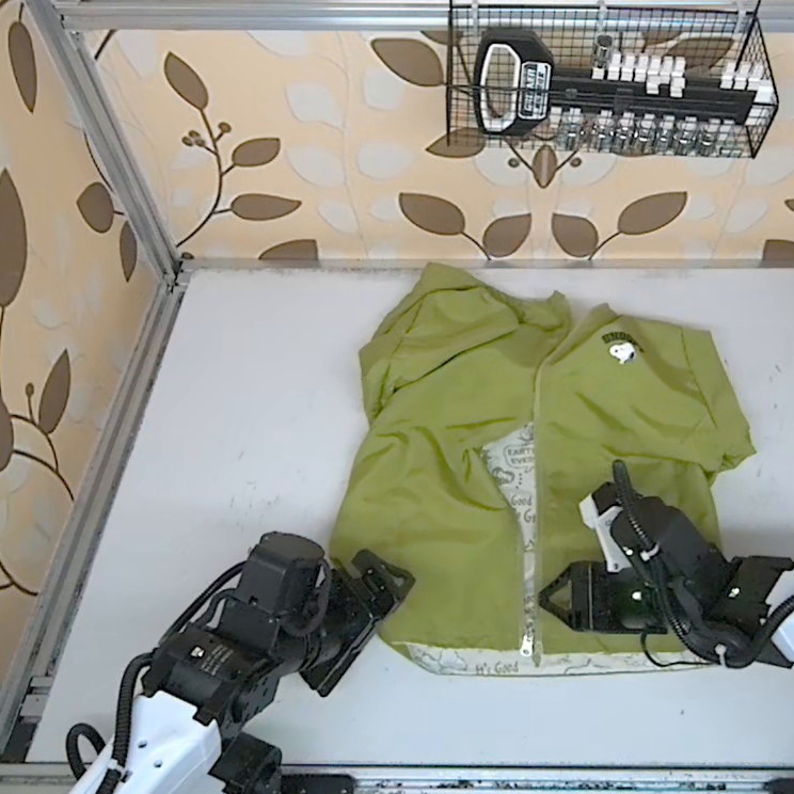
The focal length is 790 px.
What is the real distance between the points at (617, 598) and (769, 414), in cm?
42.2
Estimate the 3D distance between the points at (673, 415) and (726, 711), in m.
0.334
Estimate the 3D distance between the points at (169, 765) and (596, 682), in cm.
46.3
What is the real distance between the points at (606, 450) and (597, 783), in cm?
37.7
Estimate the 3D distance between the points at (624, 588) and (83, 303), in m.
0.793
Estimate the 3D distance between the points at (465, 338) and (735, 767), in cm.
57.7
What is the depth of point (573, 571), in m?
0.788
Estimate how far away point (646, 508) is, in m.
0.706
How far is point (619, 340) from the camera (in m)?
0.986
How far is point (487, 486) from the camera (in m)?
0.962
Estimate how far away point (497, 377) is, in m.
1.015
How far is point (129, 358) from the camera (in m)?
1.178
